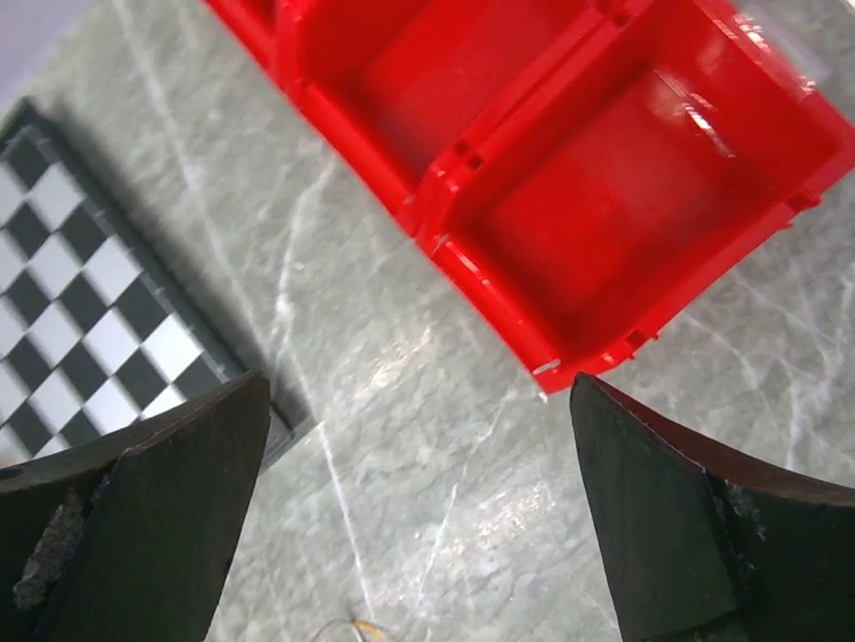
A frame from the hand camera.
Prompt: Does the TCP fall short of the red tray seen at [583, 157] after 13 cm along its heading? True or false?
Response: true

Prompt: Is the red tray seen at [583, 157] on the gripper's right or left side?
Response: right

